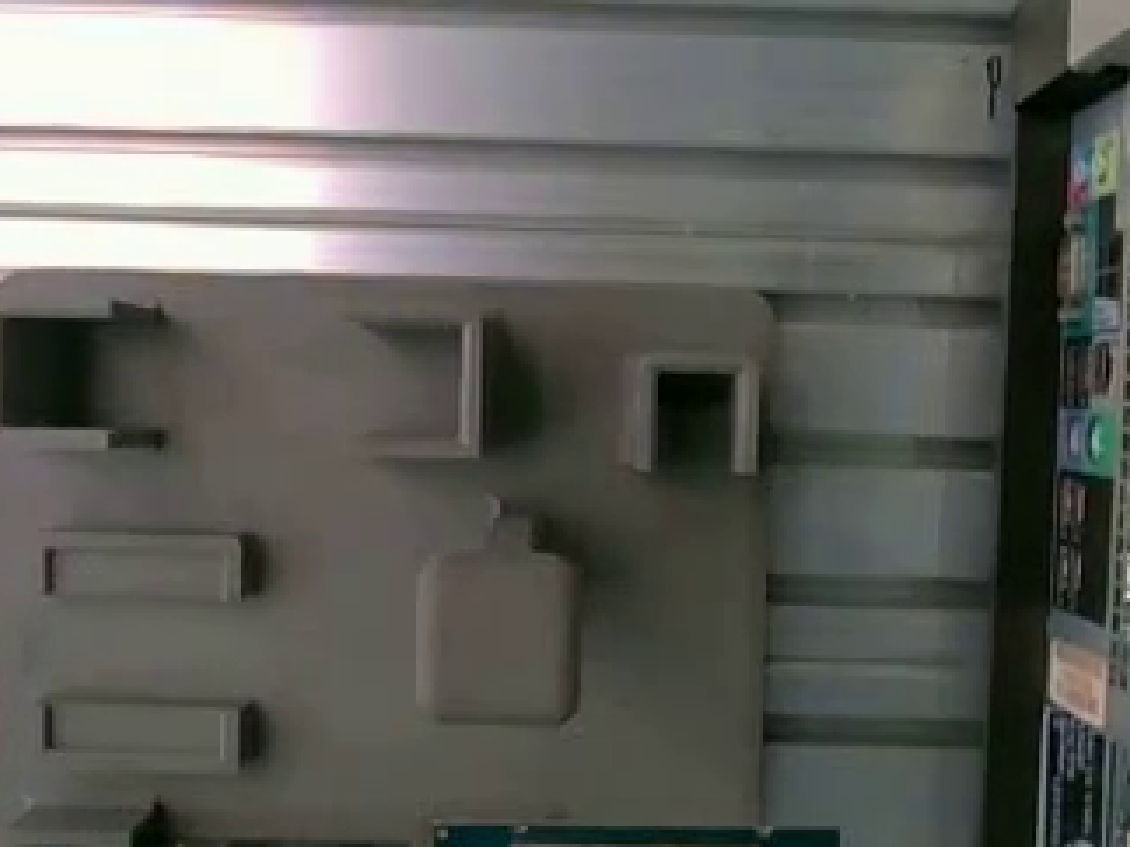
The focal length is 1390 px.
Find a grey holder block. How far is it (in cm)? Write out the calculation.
Pixel: (498, 607)
Endpoints: (418, 616), (578, 616)
Apparent size = 578 - 418 = 160 px
True size ≈ 2.9 cm
Distance = focal length * true size / apparent size = 1390 * 2.9 / 160 = 25.2 cm
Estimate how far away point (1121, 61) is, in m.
0.325
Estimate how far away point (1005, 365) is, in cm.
37.4
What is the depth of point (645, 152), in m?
0.390
